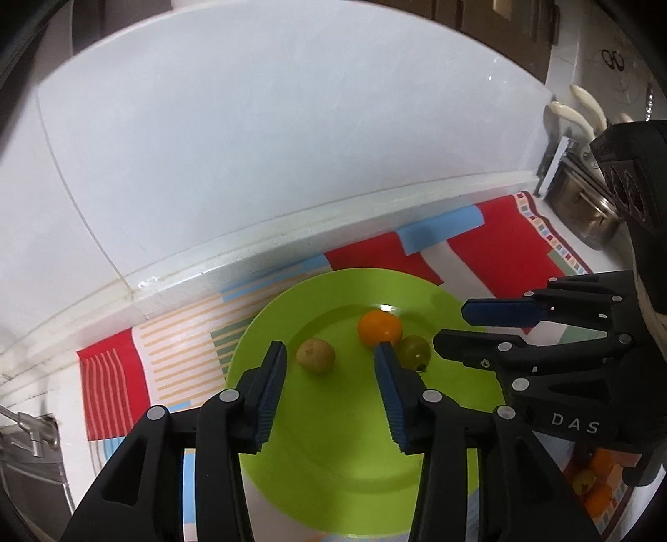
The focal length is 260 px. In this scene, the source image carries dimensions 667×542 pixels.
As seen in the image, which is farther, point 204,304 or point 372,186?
point 372,186

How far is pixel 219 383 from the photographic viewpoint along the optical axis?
181 mm

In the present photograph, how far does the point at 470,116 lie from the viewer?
213 millimetres

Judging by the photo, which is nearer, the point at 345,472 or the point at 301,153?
the point at 345,472

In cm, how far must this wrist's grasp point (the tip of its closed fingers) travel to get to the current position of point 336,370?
6.6

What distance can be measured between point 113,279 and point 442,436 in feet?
0.823

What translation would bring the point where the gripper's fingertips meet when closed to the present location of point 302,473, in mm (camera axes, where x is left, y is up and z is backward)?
(18, -91, -3)

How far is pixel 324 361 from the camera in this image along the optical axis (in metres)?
0.174

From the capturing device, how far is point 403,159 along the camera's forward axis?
0.750ft

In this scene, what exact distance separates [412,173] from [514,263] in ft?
0.590

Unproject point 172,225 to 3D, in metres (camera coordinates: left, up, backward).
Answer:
(0.123, 0.044, -0.168)

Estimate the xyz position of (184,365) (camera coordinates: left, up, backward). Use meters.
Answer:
(0.124, -0.070, -0.185)

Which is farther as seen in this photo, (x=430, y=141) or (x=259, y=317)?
(x=430, y=141)

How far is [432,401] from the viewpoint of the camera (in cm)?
7.4

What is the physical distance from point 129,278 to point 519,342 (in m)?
0.280

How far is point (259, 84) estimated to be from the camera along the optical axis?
0.124m

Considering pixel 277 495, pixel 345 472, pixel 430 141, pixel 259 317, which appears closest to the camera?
pixel 277 495

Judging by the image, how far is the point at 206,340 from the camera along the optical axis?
199 mm

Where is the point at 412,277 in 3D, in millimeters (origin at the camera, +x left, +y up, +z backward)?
(-76, 5, -227)

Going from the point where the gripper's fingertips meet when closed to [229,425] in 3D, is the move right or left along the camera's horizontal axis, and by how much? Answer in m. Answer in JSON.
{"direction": "left", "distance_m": 0.032}

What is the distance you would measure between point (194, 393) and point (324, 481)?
12.1 centimetres

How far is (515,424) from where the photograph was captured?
56 mm

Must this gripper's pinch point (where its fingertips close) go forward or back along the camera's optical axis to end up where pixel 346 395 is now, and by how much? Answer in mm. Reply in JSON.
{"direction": "forward", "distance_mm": 45}

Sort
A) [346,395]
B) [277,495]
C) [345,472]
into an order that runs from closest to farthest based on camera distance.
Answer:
[277,495]
[345,472]
[346,395]

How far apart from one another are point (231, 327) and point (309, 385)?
0.083 m

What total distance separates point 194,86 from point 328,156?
120mm

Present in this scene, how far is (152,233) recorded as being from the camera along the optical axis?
16.2cm
